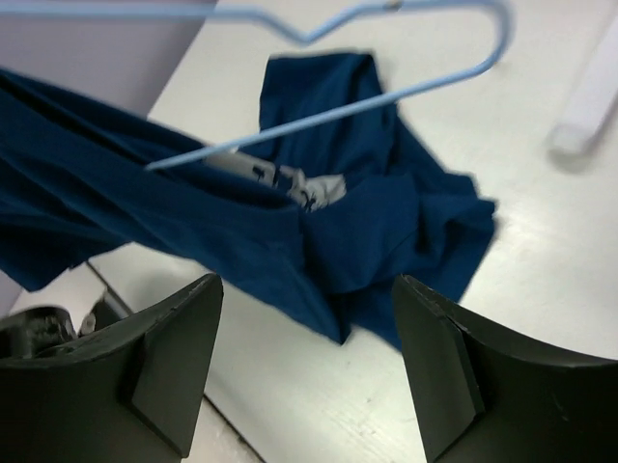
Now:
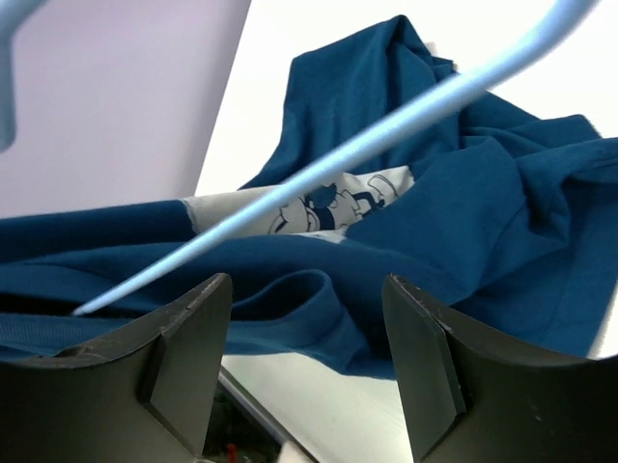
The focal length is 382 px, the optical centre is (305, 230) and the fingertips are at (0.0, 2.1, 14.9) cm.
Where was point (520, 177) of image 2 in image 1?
[419, 210]
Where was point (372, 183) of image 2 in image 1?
[311, 186]
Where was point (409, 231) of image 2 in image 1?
[334, 231]
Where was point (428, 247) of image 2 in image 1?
[344, 246]
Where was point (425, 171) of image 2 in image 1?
[356, 185]
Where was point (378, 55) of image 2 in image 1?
[342, 81]
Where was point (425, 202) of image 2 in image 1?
[350, 210]
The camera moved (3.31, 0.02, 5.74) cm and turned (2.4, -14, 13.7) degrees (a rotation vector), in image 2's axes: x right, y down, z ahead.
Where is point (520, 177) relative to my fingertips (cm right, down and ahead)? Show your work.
Same point in image 1: (419, 210)
Lens distortion: small
Without the rotation = (419, 210) rotated by (-2.4, 14, -13.7) degrees = (522, 183)
Parallax in y = 183 - 177 = 6 px, too small to triangulate
Depth by eye ≈ 23.7 cm
Right of the camera ≈ 13.5 cm
Down from the camera ≈ -3.3 cm
From the fingertips = (right, down, depth) - fingertips = (13.5, -3.3, 23.7) - (0.0, 2.1, 14.9) = (13.5, -5.4, 8.8) cm
If I closed now, would that point be between the fingertips? no
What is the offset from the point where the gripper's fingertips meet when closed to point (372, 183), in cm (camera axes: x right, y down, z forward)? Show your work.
Same point in image 1: (311, 186)
Lens distortion: small
Without the rotation = (311, 186) rotated by (-2.4, 14, -13.7) degrees = (396, 189)
Parallax in x = 396 - 372 = 24 px
Pixels from centre = 396 - 305 = 91 px
Depth = (focal length × move right - pixels from centre × move ahead) / parallax = (382 × 3.31 - 91 × 5.74) / 24 = (1264.42 - 522.34) / 24 = 742.08 / 24 = 30.9 cm
Right of the camera = (x - centre x) × depth / focal length = (372 - 305) × 30.9 / 382 = 5.4 cm
Down from the camera = (y - centre y) × depth / focal length = (183 - 230) × 30.9 / 382 = -3.8 cm
From the fingertips = (right, down, depth) - fingertips = (5.4, -3.8, 30.9) - (0.0, 2.1, 14.9) = (5.4, -5.9, 16.0) cm
If I closed now, would that point be between the fingertips? no
